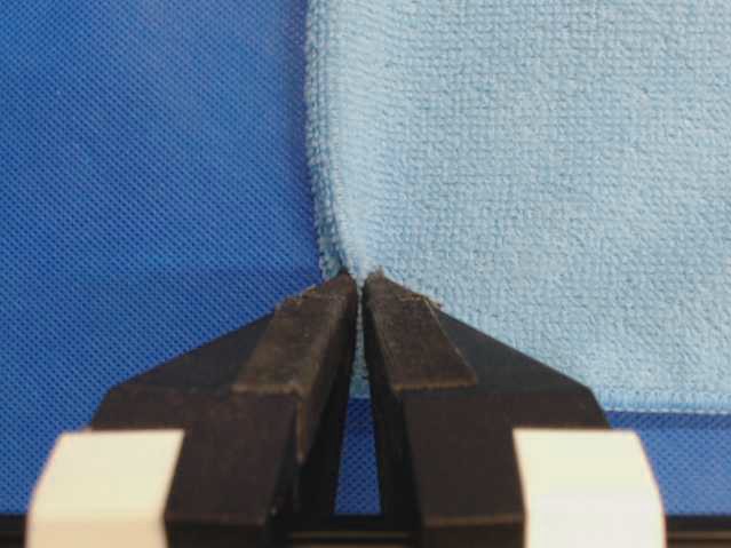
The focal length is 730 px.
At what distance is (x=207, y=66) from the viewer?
15.0 centimetres

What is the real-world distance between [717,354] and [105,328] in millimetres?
132

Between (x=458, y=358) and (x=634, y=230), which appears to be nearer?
(x=458, y=358)

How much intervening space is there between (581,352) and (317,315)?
2.89 inches

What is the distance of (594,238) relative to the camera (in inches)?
6.39

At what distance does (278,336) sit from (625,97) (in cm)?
10.4

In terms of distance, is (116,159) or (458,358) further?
(116,159)

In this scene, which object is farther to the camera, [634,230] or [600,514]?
[634,230]

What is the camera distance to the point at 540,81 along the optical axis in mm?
163

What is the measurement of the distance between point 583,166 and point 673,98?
25 mm

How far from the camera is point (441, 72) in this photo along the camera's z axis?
0.164 meters

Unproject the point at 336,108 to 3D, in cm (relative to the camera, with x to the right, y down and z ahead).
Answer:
(-0.6, -3.7, 16.2)

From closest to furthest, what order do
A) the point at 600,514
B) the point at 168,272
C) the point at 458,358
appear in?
the point at 600,514 < the point at 458,358 < the point at 168,272

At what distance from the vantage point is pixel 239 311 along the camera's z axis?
15.4cm

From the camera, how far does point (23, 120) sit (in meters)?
0.153

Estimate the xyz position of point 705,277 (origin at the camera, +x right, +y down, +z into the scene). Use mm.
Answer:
(75, 1, 161)

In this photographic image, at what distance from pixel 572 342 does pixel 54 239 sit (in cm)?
11.4

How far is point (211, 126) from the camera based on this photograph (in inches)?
5.90

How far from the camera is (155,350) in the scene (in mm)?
155

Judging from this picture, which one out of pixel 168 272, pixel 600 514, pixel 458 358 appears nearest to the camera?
pixel 600 514

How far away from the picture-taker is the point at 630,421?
0.532ft

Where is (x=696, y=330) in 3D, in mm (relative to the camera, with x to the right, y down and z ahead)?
(73, 12, 161)

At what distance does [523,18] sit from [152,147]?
0.284ft
